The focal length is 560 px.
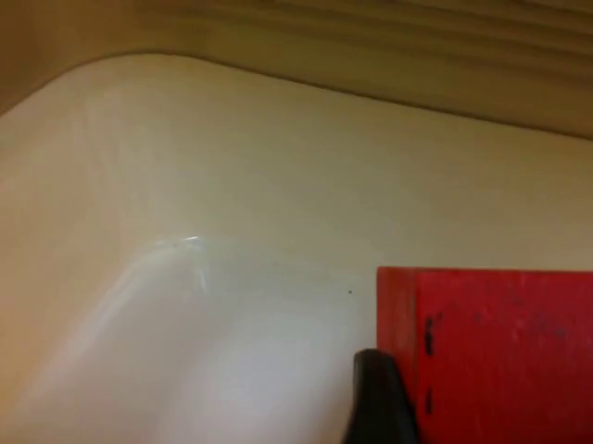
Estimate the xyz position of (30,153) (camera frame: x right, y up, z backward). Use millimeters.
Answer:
(-123, 40, -265)

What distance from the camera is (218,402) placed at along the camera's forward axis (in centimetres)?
28.9

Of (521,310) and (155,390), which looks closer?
(521,310)

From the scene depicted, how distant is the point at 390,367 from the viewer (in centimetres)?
10.5

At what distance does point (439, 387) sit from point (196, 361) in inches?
8.84

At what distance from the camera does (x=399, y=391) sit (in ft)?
0.309

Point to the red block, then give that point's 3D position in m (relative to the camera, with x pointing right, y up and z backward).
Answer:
[491, 351], at (0.035, -0.020, -0.101)

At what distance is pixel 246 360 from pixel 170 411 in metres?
0.046

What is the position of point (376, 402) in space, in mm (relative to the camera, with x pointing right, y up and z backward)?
(13, -26, -90)

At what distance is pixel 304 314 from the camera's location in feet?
1.069

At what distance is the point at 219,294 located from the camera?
0.338 m

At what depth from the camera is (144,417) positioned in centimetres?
28.3

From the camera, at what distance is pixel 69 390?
293 millimetres

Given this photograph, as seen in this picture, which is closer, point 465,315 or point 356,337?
point 465,315

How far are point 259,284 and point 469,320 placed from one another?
0.245 m

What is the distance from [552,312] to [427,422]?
0.030 m

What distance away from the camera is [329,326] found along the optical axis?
12.58 inches

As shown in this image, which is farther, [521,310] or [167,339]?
[167,339]
